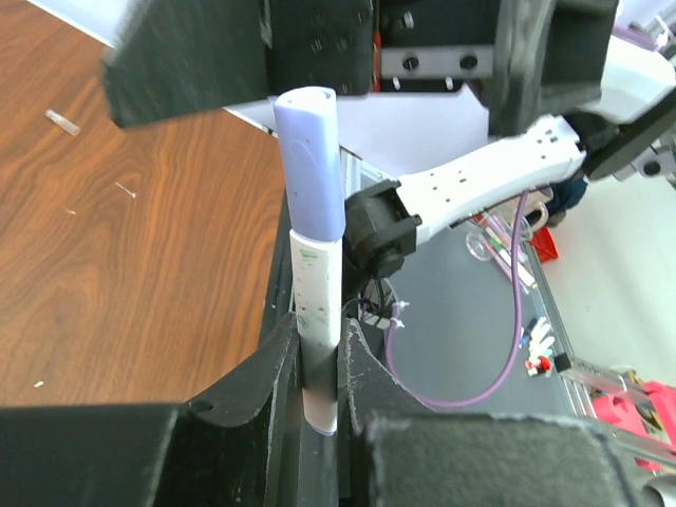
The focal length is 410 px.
The point at (406, 196) is at a depth of 426 mm.
The point at (577, 341) sits 2344 mm from the camera.
The distance of the point at (453, 123) from the point at (577, 341) is about 2147 mm.
The estimated depth of the point at (90, 106) from the camera is 469 mm.
Seen from the camera, the point at (472, 425) lies at a depth of 33 mm.
The nearer to the camera, of the point at (313, 142) and the point at (219, 362), is the point at (313, 142).
